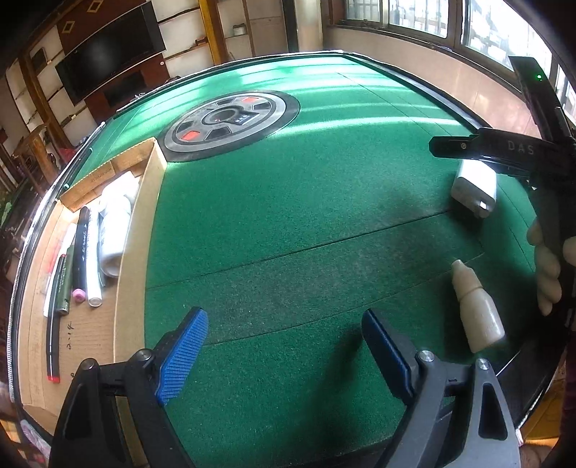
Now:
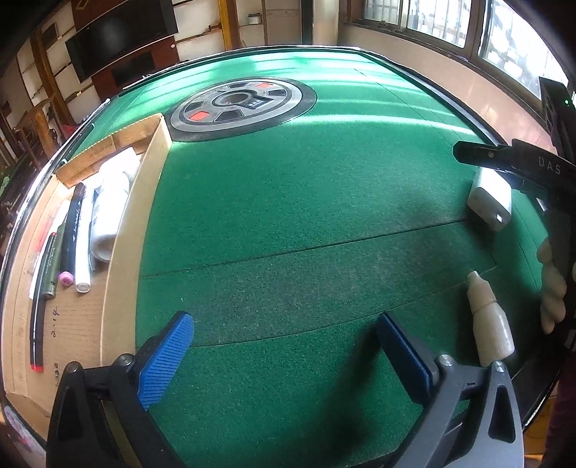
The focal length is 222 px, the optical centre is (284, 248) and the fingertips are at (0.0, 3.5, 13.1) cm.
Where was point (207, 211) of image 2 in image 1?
[202, 226]
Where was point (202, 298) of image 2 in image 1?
[201, 303]
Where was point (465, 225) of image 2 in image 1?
[448, 215]
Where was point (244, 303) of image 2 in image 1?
[238, 305]
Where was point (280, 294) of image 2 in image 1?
[269, 295]
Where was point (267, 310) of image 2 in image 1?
[258, 310]
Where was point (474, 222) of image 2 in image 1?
[459, 211]
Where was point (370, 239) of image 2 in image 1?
[351, 238]
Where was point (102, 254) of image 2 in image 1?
[111, 271]
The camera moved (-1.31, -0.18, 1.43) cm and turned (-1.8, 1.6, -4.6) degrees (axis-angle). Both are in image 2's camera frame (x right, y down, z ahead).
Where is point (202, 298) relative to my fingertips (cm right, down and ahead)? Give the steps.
Match in image 1: (201, 303)
Lens distortion: too large to triangulate
Estimated depth ≈ 12.2 cm
Right of the camera ≈ -4.9 cm
Down from the camera ≈ 2.9 cm
From the fingertips = (right, down, depth) − fingertips = (-4.9, 2.9, 12.2) − (0.0, 3.5, 13.1) = (-4.9, -0.6, -0.9) cm
Between the fingers? maybe
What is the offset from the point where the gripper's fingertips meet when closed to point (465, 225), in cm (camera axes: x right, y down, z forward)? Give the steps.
Match in image 1: (448, 215)
Lens distortion: too large to triangulate
Estimated depth ≈ 14.2 cm
Right of the camera ≈ 15.4 cm
Down from the camera ≈ -2.0 cm
From the fingertips = (right, down, depth) − fingertips = (15.4, -2.0, 14.2) − (0.0, 3.5, 13.1) = (15.4, -5.5, 1.1) cm
Between the fingers? no
